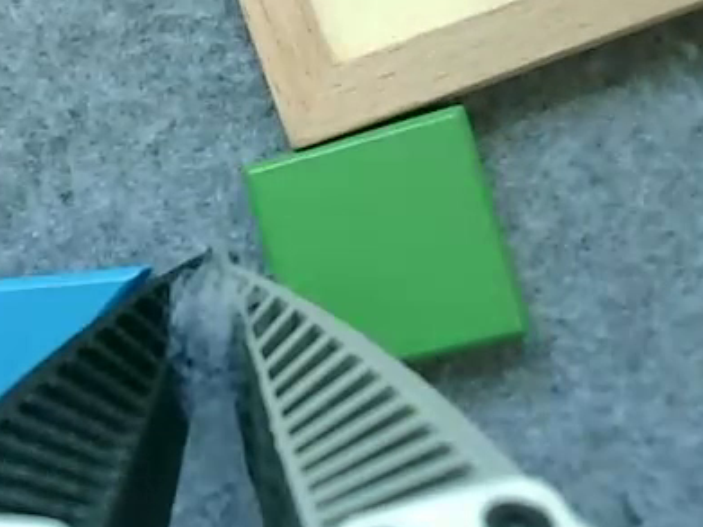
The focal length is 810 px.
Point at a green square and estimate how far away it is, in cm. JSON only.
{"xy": [389, 236], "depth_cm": 12.0}
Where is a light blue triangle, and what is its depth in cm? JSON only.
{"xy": [20, 330], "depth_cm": 12.9}
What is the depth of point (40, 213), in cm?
13.9
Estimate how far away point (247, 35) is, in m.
0.135
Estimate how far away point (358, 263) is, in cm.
12.1
